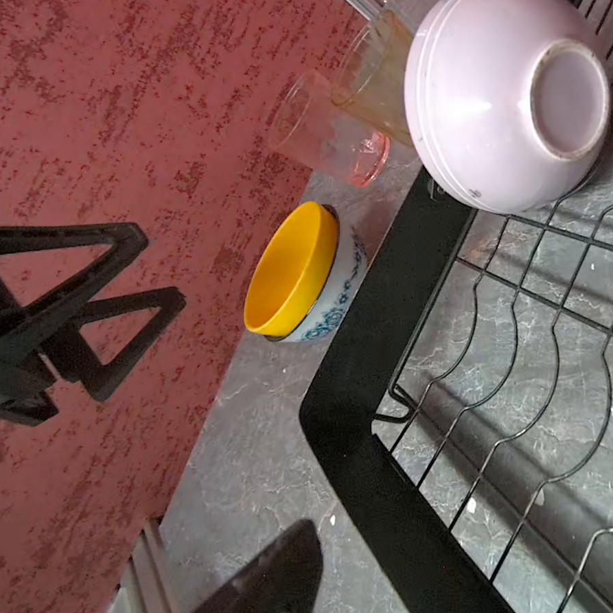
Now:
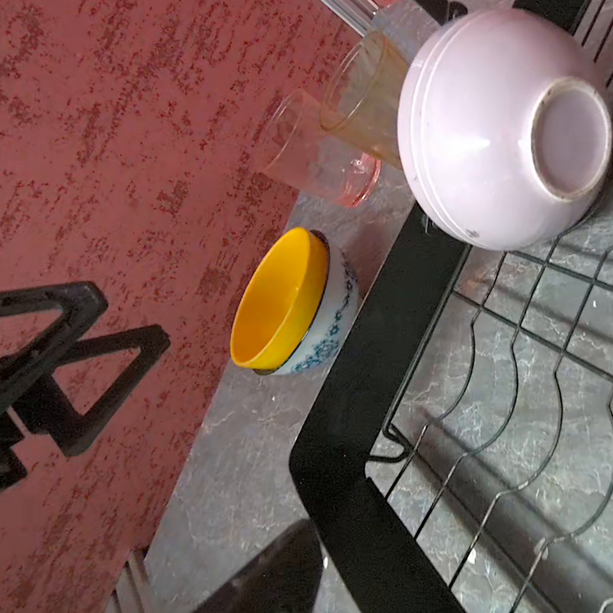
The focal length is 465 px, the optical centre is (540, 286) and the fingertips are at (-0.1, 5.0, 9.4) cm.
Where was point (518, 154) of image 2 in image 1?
[518, 115]
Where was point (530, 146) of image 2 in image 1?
[530, 106]
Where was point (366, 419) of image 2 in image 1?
[372, 379]
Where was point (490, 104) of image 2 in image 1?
[492, 68]
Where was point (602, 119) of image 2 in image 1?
[599, 81]
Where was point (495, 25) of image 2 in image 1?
out of view
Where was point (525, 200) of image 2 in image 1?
[525, 161]
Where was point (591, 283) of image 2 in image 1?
[588, 243]
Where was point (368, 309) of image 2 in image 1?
[376, 269]
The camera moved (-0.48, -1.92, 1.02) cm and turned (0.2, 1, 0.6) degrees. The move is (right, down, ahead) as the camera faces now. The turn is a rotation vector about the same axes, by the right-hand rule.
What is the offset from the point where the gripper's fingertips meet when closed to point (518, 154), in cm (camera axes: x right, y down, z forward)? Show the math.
Match in image 1: (518, 115)
Lens distortion: small
Without the rotation = (518, 115) rotated by (-0.2, -1, -0.6) degrees = (508, 117)
Shift in y = 117 - 154 = -37 px
Pixels from centre = 117 - 286 = -169 px
Depth = (focal length * move down - pixels from centre * move ahead) / shift = (465 * (-1.92) - (-169) * 1.02) / (-37) = (-892.8 - (-172.38)) / (-37) = -720.42 / (-37) = 19.5 cm
Right of the camera ≈ -0.9 cm
Down from the camera ≈ -5.2 cm
From the fingertips = (right, down, depth) - fingertips = (-0.9, -5.2, 19.5) - (-0.1, 5.0, 9.4) = (-0.8, -10.2, 10.1) cm
Is that point where the fingertips would close? no
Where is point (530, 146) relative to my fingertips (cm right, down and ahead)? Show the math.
Match in image 1: (530, 106)
Lens distortion: small
Without the rotation = (530, 106) rotated by (-0.2, -1, -0.6) degrees = (520, 108)
Shift in y = 108 - 146 = -38 px
Pixels from centre = 108 - 286 = -178 px
Depth = (focal length * move down - pixels from centre * move ahead) / shift = (465 * (-1.92) - (-178) * 1.02) / (-38) = (-892.8 - (-181.56)) / (-38) = -711.24 / (-38) = 18.7 cm
Right of the camera ≈ -0.4 cm
Down from the camera ≈ -5.3 cm
From the fingertips = (right, down, depth) - fingertips = (-0.4, -5.3, 18.7) - (-0.1, 5.0, 9.4) = (-0.3, -10.3, 9.3) cm
Is that point where the fingertips would close? no
